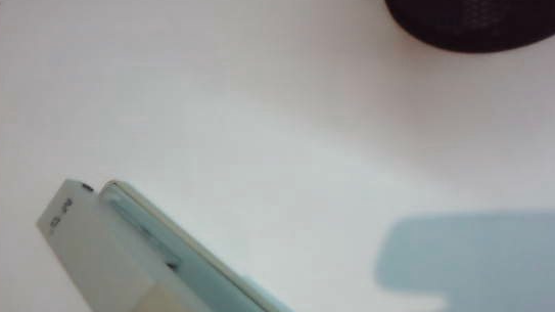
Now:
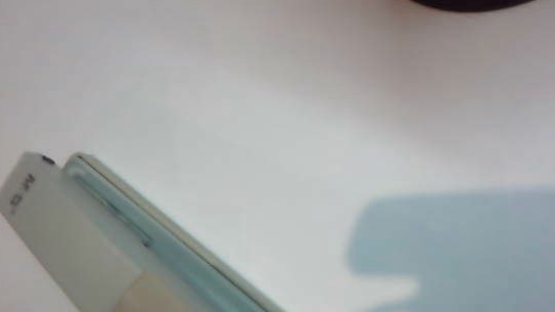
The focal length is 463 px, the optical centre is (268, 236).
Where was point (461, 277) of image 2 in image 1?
[487, 295]
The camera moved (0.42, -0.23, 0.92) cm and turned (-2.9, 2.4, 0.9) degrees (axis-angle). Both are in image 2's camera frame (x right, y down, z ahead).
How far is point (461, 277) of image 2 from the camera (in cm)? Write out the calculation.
Match in image 1: (487, 295)
Lens distortion: small
Corrected for the turn = (487, 295) rotated by (2.9, -2.4, -0.9) degrees = (463, 267)
Shift in y = 267 - 277 = -10 px
Pixels from centre = 267 - 236 = 31 px
Depth = (focal length · move down - pixels from centre · move ahead) / shift = (463 · (-0.23) - 31 · 0.92) / (-10) = (-106.49 - 28.52) / (-10) = -135.01 / (-10) = 13.5 cm
